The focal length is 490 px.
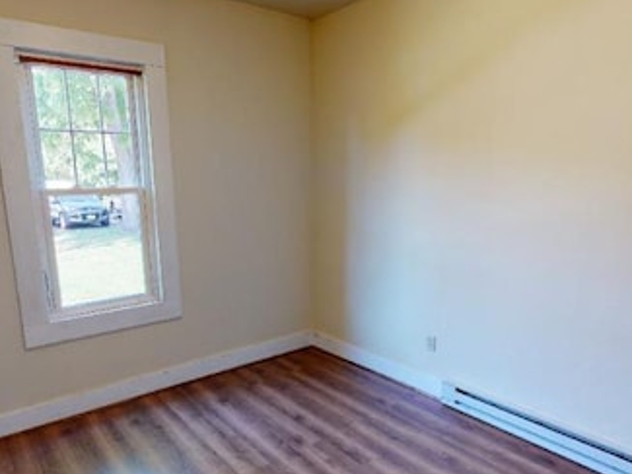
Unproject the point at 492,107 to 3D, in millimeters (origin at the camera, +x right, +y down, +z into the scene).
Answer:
(922, -664, 2608)

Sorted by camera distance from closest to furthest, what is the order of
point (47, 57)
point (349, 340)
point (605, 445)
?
point (605, 445) → point (47, 57) → point (349, 340)

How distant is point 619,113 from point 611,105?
5 centimetres

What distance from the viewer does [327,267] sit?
3.79 metres

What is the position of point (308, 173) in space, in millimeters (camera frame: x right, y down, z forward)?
(-61, -473, 3791)

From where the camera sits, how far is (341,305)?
12.2 ft

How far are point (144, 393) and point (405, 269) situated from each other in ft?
6.14

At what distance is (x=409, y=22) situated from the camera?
9.86ft

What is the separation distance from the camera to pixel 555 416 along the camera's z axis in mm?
2439

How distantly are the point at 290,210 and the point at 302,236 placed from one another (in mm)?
233

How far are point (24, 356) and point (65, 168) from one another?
1069 mm

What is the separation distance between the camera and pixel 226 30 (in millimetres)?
3255

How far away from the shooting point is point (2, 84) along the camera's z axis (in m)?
2.45

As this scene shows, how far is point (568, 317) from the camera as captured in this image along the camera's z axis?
2.38 meters

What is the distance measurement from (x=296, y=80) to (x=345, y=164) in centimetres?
72

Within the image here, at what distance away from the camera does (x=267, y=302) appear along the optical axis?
366 cm

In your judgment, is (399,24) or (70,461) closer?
(70,461)

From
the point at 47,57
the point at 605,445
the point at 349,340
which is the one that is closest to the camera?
the point at 605,445

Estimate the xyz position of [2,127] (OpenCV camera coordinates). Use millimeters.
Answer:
(-1572, -542, 2466)

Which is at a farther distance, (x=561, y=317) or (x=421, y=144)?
(x=421, y=144)

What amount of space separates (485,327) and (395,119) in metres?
1.39

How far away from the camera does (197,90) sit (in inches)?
124
